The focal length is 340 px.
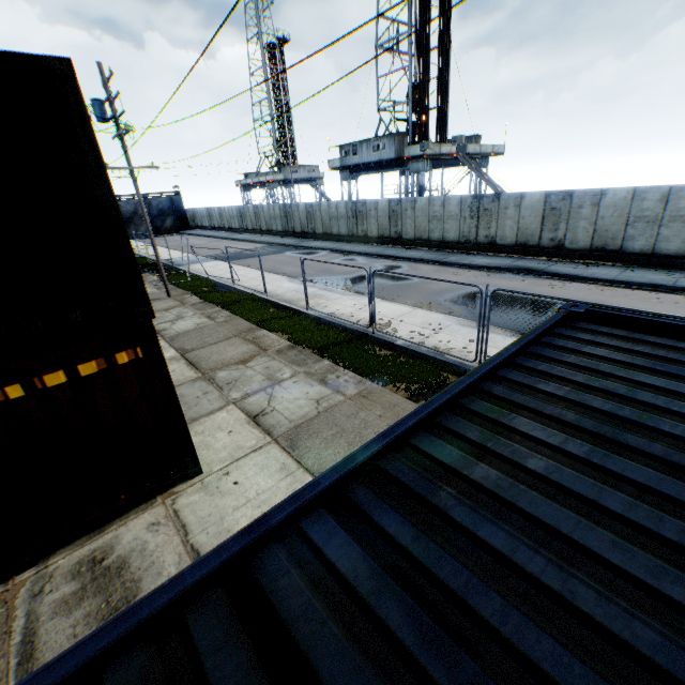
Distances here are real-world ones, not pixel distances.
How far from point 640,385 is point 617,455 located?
0.98 metres

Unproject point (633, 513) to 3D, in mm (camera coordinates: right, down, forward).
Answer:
(1445, 849, 1703)

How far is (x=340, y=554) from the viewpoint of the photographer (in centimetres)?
163

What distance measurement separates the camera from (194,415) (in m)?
7.88

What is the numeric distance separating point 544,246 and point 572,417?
19813 millimetres

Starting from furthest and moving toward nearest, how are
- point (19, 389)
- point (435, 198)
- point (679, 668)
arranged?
1. point (435, 198)
2. point (19, 389)
3. point (679, 668)

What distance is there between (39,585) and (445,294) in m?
14.6

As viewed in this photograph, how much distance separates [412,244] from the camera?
25.3 meters

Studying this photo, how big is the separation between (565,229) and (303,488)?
20876 mm

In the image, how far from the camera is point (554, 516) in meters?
1.72

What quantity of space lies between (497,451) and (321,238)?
108 ft

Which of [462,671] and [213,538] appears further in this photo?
[213,538]

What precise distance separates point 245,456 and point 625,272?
58.1 ft

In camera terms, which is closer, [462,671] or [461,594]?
[462,671]

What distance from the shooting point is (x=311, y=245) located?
3039cm

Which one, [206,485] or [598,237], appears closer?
[206,485]

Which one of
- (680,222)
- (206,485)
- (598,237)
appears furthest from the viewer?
(598,237)

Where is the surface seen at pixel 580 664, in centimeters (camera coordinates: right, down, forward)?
(84, 113, 120)

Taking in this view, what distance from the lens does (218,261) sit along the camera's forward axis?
26.8 m

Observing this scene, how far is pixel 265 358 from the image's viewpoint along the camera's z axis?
1034 centimetres

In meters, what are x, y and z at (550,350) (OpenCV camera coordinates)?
(2.00, 0.08, 3.29)

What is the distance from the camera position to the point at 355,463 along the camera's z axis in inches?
79.2

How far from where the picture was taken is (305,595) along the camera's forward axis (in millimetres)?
1482
